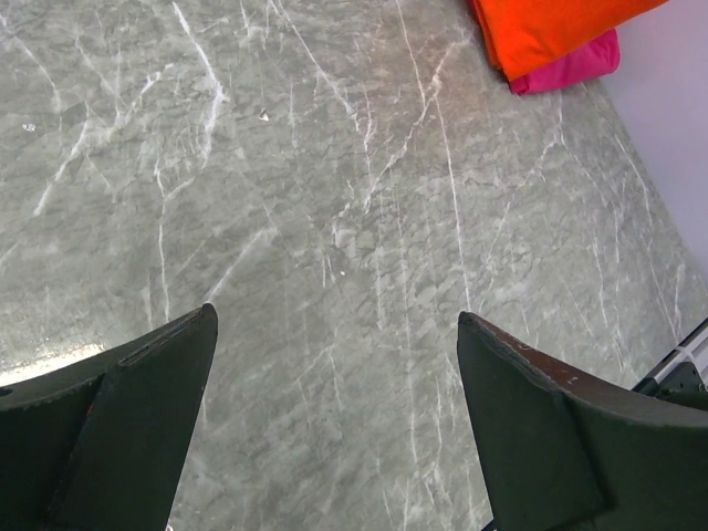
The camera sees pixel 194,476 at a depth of 29.0cm.
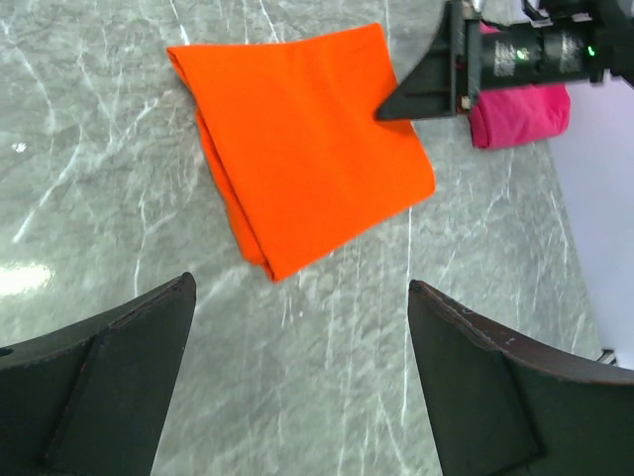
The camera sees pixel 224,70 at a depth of 33.6cm.
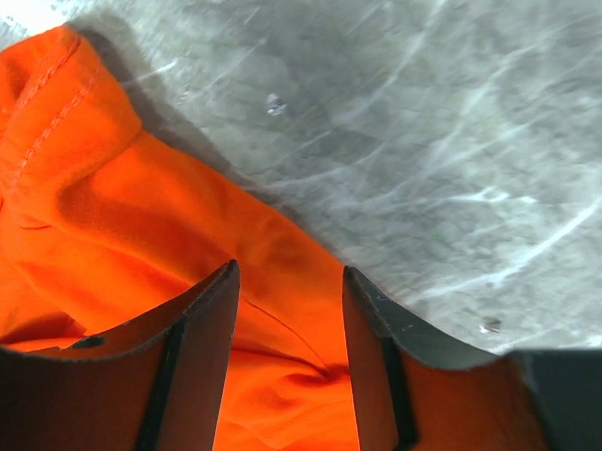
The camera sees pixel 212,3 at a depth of 11.3cm.
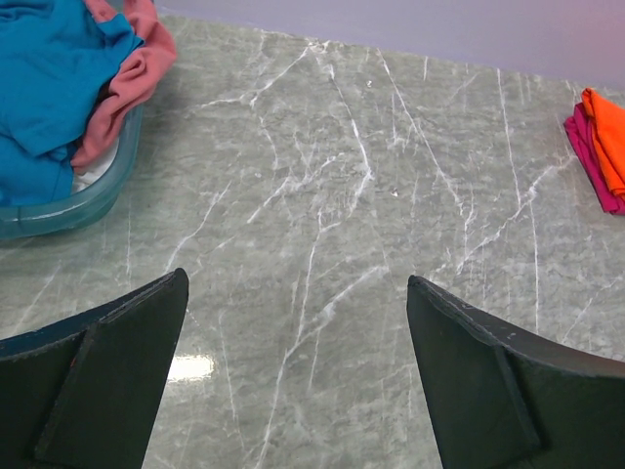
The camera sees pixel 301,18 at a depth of 58.0cm.
